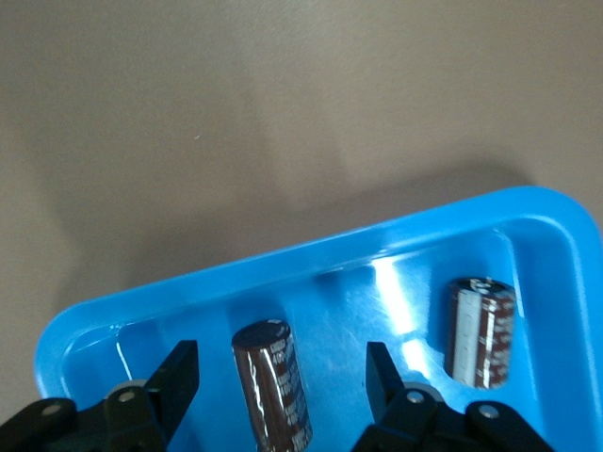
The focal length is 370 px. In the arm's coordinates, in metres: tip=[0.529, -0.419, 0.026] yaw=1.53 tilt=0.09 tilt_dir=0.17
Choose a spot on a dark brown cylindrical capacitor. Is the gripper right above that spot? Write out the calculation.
Dark brown cylindrical capacitor: at (262, 346)
Where the gripper would land: (282, 361)
Gap right in the picture ~ -0.009 m
Gap up in the picture ~ 0.008 m
Picture right, in the arm's axes = (cos(yaw), sin(yaw)) = (cos(1.53), sin(1.53)) = (0.041, 0.999)
Picture up, in the arm's axes = (-sin(yaw), cos(yaw)) = (-0.999, 0.041)
Move = gap right * picture right + gap up * picture up = -0.009 * (0.041, 0.999) + 0.008 * (-0.999, 0.041) = (-0.008, -0.009) m
New position = tip + move = (0.529, -0.419) + (-0.008, -0.009) = (0.521, -0.428) m
Distance to move = sqrt((-0.008)**2 + (-0.009)**2) = 0.012 m
Lined up (within 0.02 m)? 0.012 < 0.02, so yes
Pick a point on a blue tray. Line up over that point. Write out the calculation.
Blue tray: at (349, 289)
Where the gripper would land: (282, 361)
Gap right in the picture ~ 0.034 m
Gap up in the picture ~ 0.025 m
Picture right, in the arm's axes = (cos(yaw), sin(yaw)) = (cos(1.53), sin(1.53)) = (0.041, 0.999)
Picture up, in the arm's axes = (-sin(yaw), cos(yaw)) = (-0.999, 0.041)
Move = gap right * picture right + gap up * picture up = 0.034 * (0.041, 0.999) + 0.025 * (-0.999, 0.041) = (-0.024, 0.035) m
New position = tip + move = (0.529, -0.419) + (-0.024, 0.035) = (0.505, -0.384) m
Distance to move = sqrt((-0.024)**2 + 0.035**2) = 0.042 m
Lined up before the move (within 0.02 m)? 0.042 >= 0.02, so no
